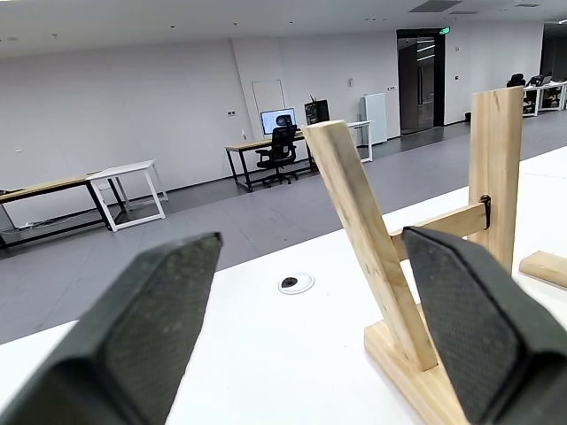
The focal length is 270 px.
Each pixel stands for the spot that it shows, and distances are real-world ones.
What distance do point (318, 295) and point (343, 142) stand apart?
0.268 metres

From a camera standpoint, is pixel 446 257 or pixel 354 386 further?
pixel 354 386

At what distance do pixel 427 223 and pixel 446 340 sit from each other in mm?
158

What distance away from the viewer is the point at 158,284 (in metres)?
0.062

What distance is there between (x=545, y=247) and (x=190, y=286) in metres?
0.515

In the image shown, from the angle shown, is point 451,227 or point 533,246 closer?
point 451,227

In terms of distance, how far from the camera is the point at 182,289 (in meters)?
0.072

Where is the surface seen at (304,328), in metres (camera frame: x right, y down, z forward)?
(0.014, 0.129, 0.335)

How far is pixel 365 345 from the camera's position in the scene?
279 mm

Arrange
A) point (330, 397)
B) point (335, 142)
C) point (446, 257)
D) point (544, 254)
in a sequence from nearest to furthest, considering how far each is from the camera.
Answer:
point (446, 257)
point (335, 142)
point (330, 397)
point (544, 254)

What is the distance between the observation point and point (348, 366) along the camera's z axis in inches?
10.85

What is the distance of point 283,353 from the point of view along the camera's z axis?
12.04 inches

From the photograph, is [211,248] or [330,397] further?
[330,397]

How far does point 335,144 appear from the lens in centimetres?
16.6

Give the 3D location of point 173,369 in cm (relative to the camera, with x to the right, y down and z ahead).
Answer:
(-3.0, 3.6, 6.7)

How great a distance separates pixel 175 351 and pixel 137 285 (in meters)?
0.022

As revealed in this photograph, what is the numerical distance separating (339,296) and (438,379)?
173 millimetres

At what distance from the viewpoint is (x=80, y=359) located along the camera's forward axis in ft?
0.147

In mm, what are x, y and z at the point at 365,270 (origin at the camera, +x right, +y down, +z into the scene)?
(59, 36, 219)

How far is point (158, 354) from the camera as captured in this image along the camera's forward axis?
6.1 centimetres

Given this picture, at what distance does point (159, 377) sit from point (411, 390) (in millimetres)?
223

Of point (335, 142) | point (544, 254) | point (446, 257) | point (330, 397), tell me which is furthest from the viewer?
point (544, 254)

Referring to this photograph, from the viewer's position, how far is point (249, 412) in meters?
0.250
